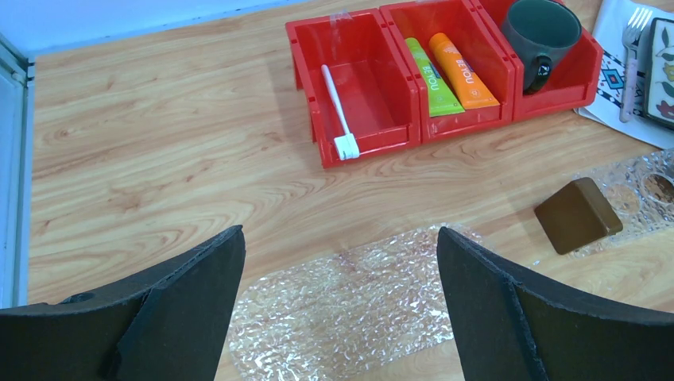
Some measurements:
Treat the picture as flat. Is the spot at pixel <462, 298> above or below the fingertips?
Below.
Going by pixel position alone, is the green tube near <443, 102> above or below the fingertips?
Above.
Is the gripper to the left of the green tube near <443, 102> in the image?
Yes
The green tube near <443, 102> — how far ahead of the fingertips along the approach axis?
26.5 cm.
